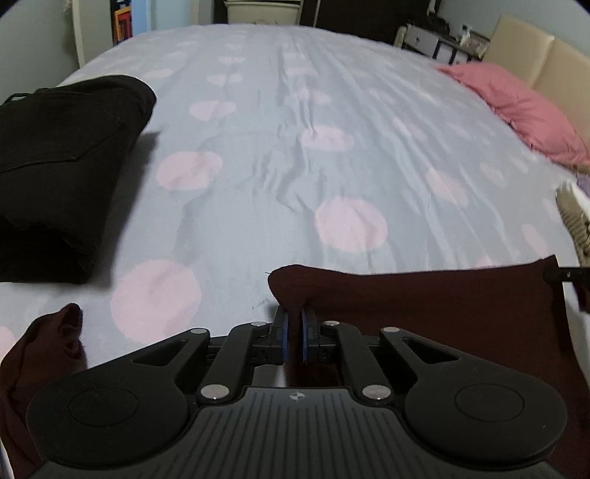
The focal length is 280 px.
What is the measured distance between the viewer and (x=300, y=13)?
1.58 meters

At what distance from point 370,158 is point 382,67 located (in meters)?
0.60

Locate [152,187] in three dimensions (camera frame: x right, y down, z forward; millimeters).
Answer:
(-147, -60, 250)

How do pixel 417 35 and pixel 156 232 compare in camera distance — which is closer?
pixel 156 232

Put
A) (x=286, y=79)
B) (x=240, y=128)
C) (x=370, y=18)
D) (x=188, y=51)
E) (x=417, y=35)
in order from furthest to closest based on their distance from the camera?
(x=370, y=18)
(x=417, y=35)
(x=188, y=51)
(x=286, y=79)
(x=240, y=128)

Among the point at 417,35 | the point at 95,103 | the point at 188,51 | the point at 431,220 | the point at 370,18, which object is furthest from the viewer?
the point at 370,18

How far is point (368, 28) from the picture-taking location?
1.64 m

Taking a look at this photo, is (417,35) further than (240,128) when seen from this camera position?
Yes

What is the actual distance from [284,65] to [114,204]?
0.52 meters

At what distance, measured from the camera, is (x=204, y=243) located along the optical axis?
0.725 ft

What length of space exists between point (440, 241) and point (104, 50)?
2.35 metres

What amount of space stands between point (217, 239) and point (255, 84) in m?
0.36

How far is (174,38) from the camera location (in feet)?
2.35

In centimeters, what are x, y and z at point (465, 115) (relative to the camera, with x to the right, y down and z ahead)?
(46.4, -35.7, 58.3)

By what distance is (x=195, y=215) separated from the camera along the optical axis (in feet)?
0.78

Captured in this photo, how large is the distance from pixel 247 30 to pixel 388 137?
881 millimetres

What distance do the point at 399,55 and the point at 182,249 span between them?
1.24m

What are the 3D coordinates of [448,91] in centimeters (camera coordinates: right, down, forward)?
(51.2, -52.2, 71.0)

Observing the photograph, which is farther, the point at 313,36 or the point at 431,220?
the point at 313,36

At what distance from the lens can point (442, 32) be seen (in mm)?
1355

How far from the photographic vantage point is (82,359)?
14.0 cm

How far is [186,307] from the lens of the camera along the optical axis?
0.610 ft

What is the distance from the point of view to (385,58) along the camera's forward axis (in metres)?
0.81
